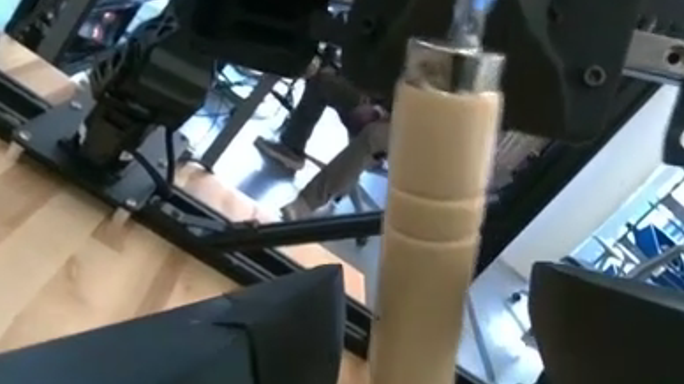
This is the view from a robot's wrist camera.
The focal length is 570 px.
Operator: The pale wooden handle at pixel (427,238): more than 2 in from the lens or not?
Robot: Yes
Operator: Measured from the camera, is the surface at (302,296) farther than the surface at (570,214)?
Robot: No
Operator: Report the depth value at the surface at (385,27).
Robot: 6.1 in
Operator: Not the pixel distance, the real one: how far is the pale wooden handle at pixel (427,238) from the surface at (570,214)?
Robot: 174.6 in
